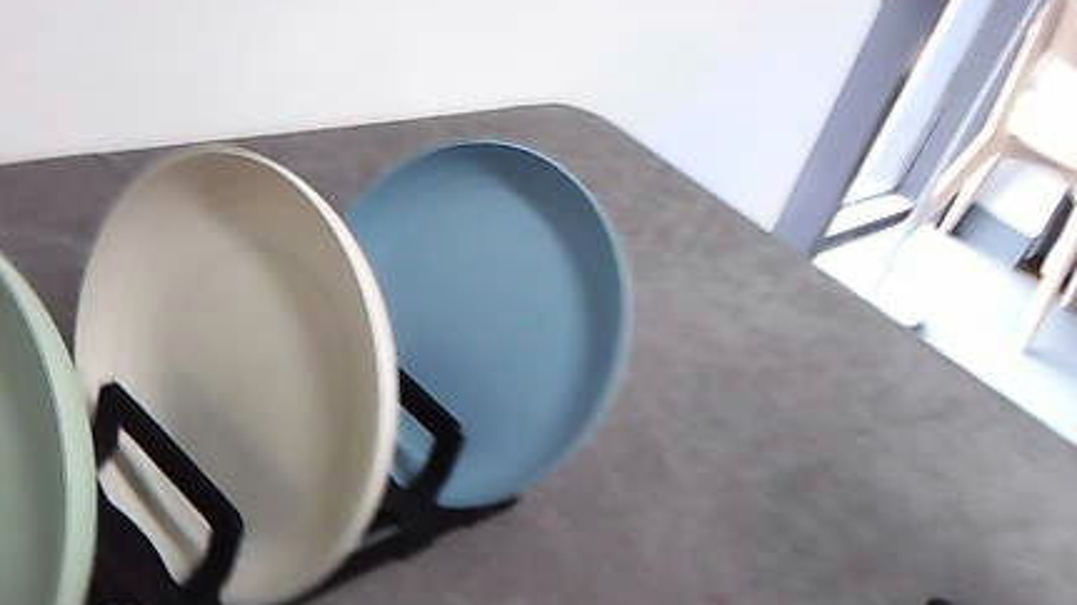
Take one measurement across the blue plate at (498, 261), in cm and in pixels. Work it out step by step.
Actual size: about 18.7 cm
Opposite edges: (456, 146), (560, 462)
Apparent size = sqrt((560 - 456)^2 + (462 - 146)^2) = 333 px
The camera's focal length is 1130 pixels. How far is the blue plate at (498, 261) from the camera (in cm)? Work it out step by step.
Distance from the camera = focal length * actual size / apparent size = 1130 * 18.7 / 333 = 63.5 cm
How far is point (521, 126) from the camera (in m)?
1.090
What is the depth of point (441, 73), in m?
1.025
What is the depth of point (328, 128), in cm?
96.5
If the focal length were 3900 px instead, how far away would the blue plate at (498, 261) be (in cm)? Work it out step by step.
Distance from the camera = focal length * actual size / apparent size = 3900 * 18.7 / 333 = 219.0 cm
